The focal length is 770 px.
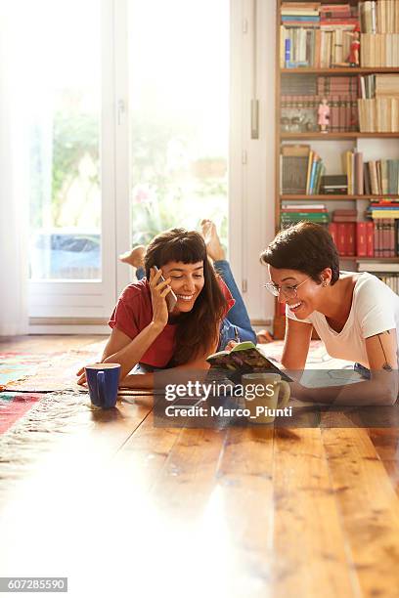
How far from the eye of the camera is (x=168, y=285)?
215 cm

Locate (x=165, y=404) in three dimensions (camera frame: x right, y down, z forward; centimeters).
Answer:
(-8, 24, 175)

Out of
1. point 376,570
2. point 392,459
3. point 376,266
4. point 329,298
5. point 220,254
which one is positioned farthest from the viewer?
point 376,266

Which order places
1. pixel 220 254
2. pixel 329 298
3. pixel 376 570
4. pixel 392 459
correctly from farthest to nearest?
pixel 220 254 > pixel 329 298 > pixel 392 459 > pixel 376 570

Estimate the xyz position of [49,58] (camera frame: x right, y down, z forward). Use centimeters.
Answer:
(-102, -164, 526)

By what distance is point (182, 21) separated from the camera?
524cm

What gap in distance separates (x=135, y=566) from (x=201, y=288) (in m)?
1.41

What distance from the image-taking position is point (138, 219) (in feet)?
17.4

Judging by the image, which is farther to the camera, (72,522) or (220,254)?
(220,254)

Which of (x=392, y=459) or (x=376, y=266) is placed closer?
(x=392, y=459)

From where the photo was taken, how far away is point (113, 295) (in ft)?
17.5

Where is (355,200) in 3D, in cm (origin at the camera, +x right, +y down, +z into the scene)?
(102, -64, 505)

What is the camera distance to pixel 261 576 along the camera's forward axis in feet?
2.96

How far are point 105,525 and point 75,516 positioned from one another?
6cm

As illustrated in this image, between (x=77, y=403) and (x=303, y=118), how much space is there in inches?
140

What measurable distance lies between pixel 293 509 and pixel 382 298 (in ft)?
3.17

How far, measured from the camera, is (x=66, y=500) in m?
1.17

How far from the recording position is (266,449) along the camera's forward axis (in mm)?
1375

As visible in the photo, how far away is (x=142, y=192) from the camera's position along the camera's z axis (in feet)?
17.4

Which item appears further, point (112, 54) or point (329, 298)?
point (112, 54)

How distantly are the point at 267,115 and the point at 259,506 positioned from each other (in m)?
4.32

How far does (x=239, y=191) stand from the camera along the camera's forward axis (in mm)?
5195

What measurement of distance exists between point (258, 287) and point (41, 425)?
3724 millimetres
